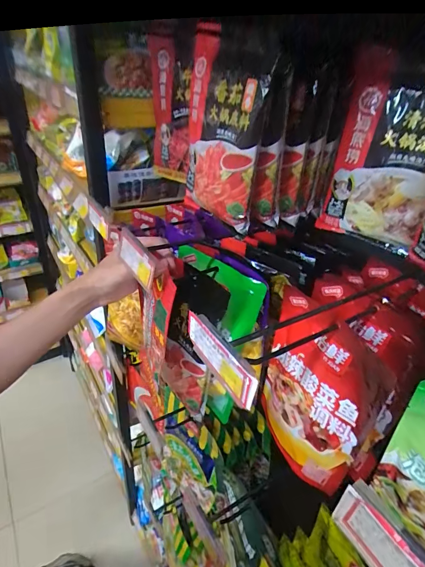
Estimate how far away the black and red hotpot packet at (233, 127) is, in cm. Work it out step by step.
Edge pixels: (239, 26), (213, 214)
Physical size: about 25.7 cm
Size in pixels = sqrt((239 - 213)^2 + (214 - 26)^2) = 190 px
Focal length: about 340 px
Distance = focal length * physical size / size in pixels = 340 * 25.7 / 190 = 46.0 cm
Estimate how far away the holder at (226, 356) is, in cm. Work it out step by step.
Edge pixels: (188, 315), (254, 399)
Physical size: about 9.5 cm
Size in pixels = sqrt((254 - 188)^2 + (399 - 315)^2) = 107 px
Distance = focal length * physical size / size in pixels = 340 * 9.5 / 107 = 30.2 cm
